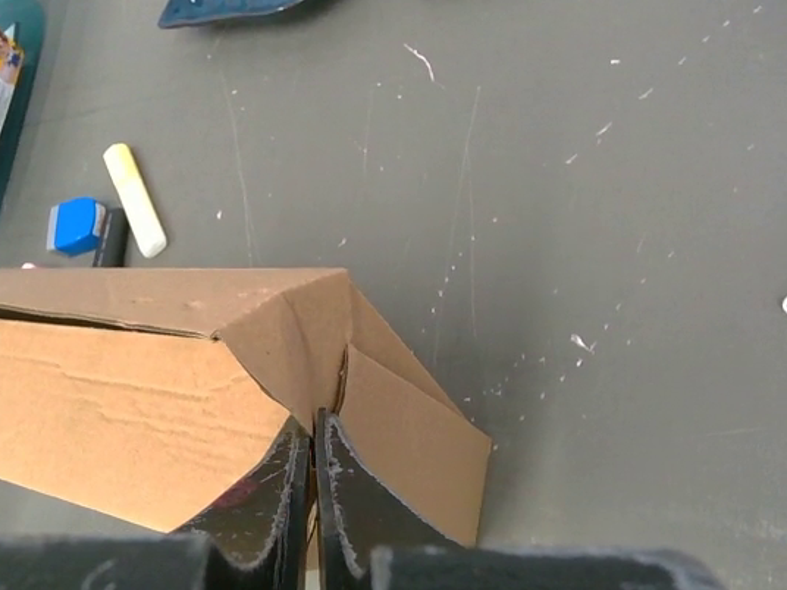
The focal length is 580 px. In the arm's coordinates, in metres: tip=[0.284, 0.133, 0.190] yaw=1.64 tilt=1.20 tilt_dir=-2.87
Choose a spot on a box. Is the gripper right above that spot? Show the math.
Box: pixel (122, 394)
Spot straight below the gripper: (382, 445)
Error right in the image ~ -0.076 m
Error up in the image ~ 0.016 m
Image right, in the arm's axes = (cos(yaw), sin(yaw)) = (cos(1.64), sin(1.64)) = (-0.069, 0.998)
Image up, in the arm's axes = (-sin(yaw), cos(yaw)) = (-0.998, -0.069)
Move = error right * image right + error up * image up = -0.076 * (-0.069, 0.998) + 0.016 * (-0.998, -0.069) = (-0.011, -0.077) m
New position = tip + move = (0.284, 0.133) + (-0.011, -0.077) = (0.273, 0.056) m
Distance to move = sqrt((-0.011)**2 + (-0.077)**2) = 0.078 m
Lined up (within 0.02 m)? 0.078 >= 0.02, so no
